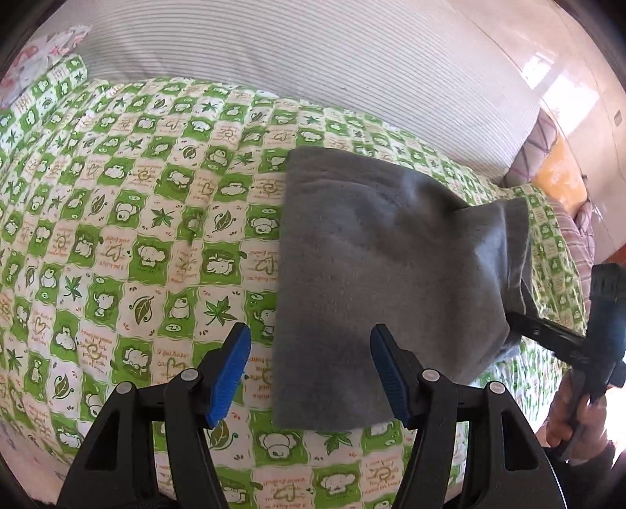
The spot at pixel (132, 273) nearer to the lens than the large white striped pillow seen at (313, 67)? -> yes
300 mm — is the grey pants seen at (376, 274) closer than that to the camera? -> yes
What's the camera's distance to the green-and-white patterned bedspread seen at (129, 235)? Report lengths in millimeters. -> Along the camera's viewing axis, the green-and-white patterned bedspread seen at (129, 235) is 179 mm out.
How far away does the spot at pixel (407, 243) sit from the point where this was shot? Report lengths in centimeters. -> The distance from the camera to the spot at pixel (407, 243) is 18.9 cm.
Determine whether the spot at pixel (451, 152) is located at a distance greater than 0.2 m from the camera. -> yes
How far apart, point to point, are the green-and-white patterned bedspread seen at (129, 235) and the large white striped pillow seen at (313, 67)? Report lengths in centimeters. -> The direct distance between the green-and-white patterned bedspread seen at (129, 235) and the large white striped pillow seen at (313, 67) works out to 40.0 cm.
